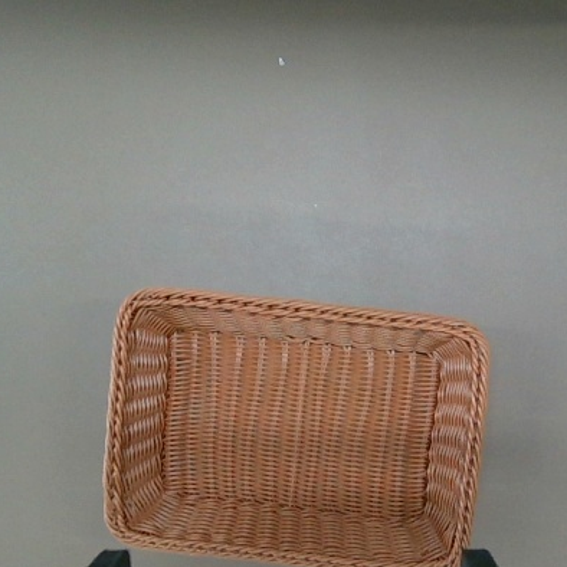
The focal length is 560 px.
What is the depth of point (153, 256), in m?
0.574
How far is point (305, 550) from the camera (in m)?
0.519
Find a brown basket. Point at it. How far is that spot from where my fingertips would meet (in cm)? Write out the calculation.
Where the fingertips would meet: at (297, 562), depth ≈ 16.4 cm
Brown basket: at (301, 311), depth ≈ 48.8 cm
Ahead = object depth − fingertip depth = 48.8 − 16.4 = 32.4 cm
Right of the fingertips ≈ -1.7 cm
Down from the fingertips ≈ -9.7 cm
Straight-line distance = √(ahead² + right² + down²) = √(32.4² + (-1.7)² + (-9.7)²) = 33.9 cm
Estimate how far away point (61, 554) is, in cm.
60.2
